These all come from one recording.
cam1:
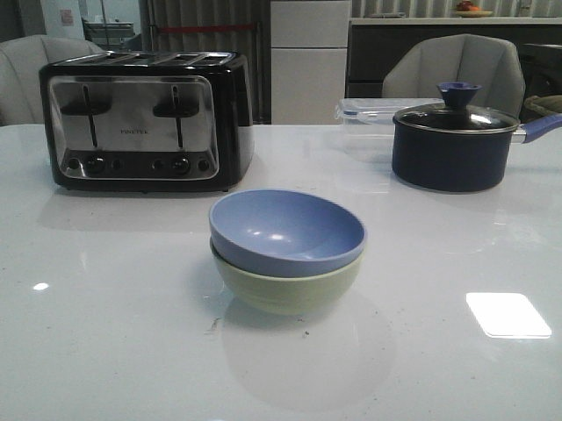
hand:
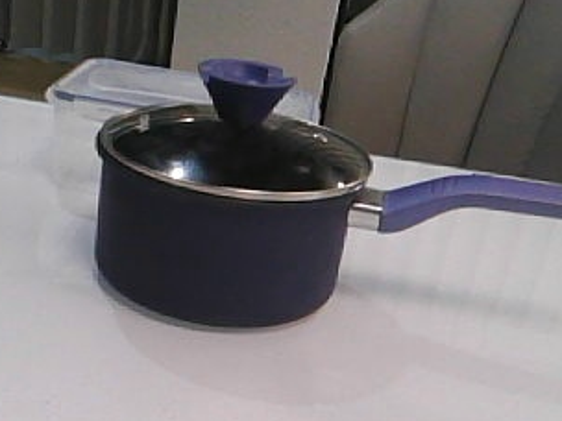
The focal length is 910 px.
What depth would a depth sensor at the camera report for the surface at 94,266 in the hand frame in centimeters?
59 centimeters
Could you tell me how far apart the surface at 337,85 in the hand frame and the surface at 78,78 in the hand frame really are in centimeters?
93 centimeters
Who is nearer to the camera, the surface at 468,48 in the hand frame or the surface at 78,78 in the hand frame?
The surface at 78,78 in the hand frame
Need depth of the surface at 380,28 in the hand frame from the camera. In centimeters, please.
161 centimeters
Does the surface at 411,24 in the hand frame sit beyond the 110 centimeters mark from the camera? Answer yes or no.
Yes
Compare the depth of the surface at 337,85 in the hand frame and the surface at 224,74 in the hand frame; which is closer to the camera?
The surface at 224,74 in the hand frame
